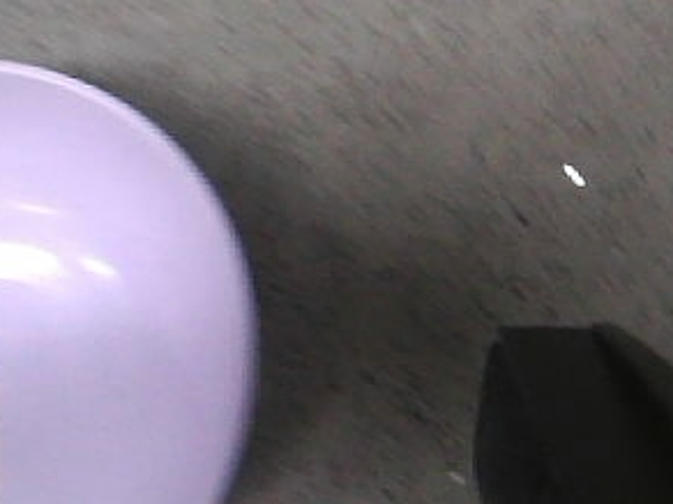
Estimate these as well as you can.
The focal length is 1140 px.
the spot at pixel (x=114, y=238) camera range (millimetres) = 260
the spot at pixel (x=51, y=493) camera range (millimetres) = 255
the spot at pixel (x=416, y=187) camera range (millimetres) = 302
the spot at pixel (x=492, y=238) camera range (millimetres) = 301
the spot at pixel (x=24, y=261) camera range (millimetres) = 268
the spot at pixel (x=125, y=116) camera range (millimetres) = 239
